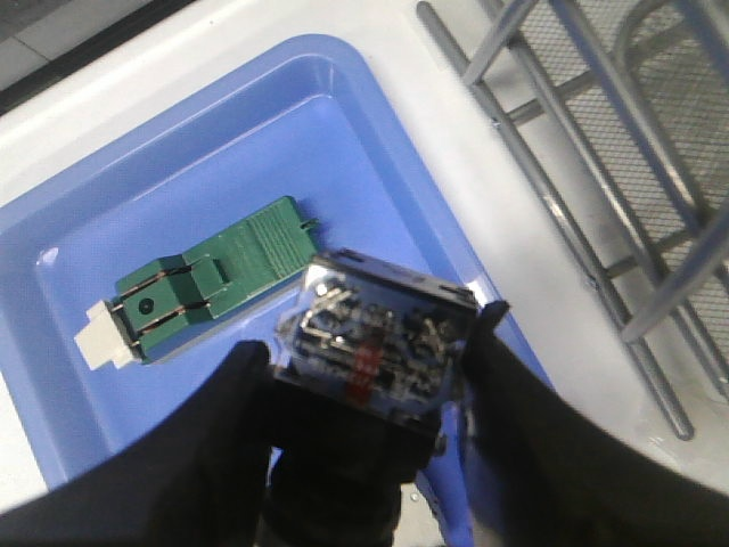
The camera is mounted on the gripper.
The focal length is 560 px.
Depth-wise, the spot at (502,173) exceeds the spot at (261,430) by twenty-two centimetres.
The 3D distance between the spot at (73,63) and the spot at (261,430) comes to thirty-three centimetres.
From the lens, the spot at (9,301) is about thirty-two centimetres away.
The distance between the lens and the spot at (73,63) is thirty-five centimetres.
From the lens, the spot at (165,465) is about seven centimetres away.
